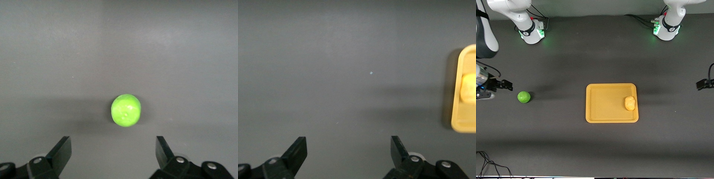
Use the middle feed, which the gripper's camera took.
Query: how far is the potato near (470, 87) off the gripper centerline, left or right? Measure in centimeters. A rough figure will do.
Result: 32 centimeters to the right.
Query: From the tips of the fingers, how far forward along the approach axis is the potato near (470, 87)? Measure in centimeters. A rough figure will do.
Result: About 24 centimeters.
